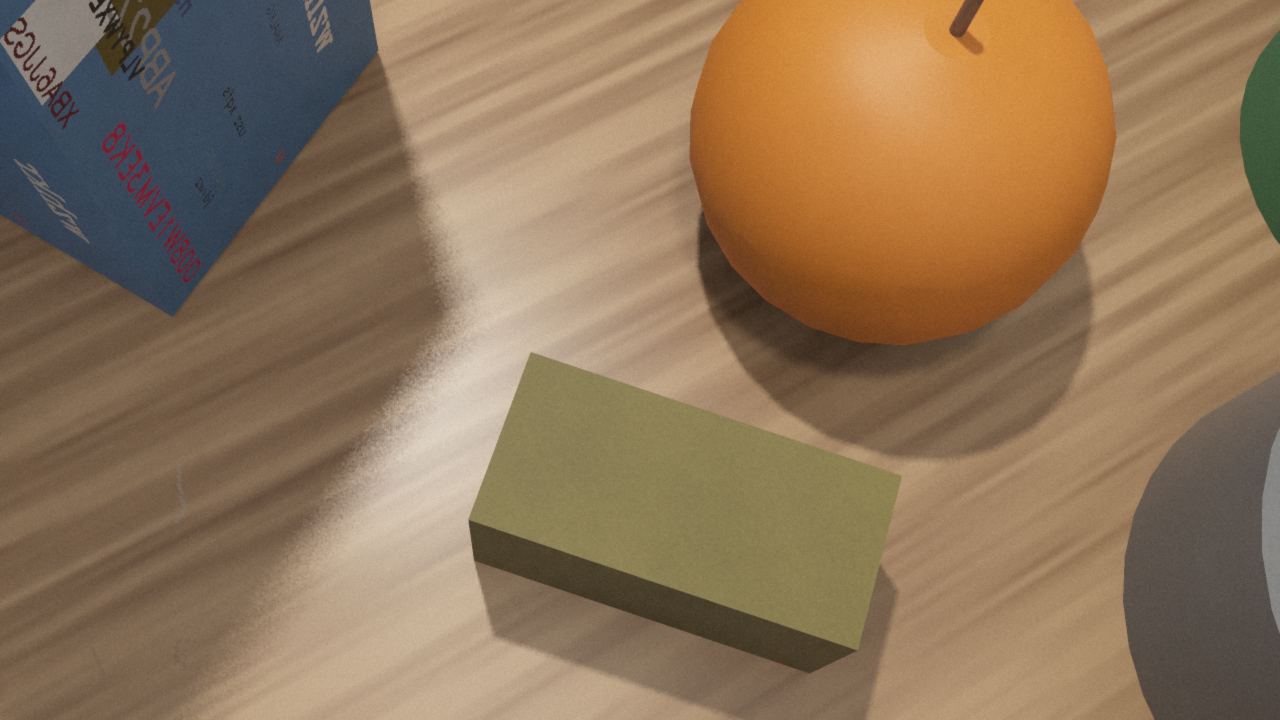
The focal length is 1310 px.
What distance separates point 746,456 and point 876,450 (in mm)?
48

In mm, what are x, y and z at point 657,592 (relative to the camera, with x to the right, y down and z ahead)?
(3, 37, 209)

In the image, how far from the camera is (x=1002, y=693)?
23.6 centimetres

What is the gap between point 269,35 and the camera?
0.725 ft

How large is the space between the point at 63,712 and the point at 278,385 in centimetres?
6.6

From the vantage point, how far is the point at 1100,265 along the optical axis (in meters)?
0.27

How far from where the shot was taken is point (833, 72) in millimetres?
202

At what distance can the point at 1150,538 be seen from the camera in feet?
0.78

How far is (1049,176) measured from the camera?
0.20 m

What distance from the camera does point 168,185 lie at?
0.22 m

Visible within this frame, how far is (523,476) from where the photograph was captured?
20.6 centimetres

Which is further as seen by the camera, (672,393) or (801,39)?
(672,393)

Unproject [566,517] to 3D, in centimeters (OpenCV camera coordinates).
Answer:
(-1.1, 2.5, 20.4)

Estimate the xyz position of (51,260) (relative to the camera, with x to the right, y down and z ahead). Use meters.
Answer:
(-0.111, -0.019, 0.246)

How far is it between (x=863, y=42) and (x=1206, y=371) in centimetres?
11.1

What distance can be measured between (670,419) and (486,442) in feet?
0.15

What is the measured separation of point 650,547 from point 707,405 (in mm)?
51

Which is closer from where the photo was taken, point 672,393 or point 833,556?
point 833,556

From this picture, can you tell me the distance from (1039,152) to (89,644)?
17.7cm

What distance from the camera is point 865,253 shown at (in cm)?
20.6
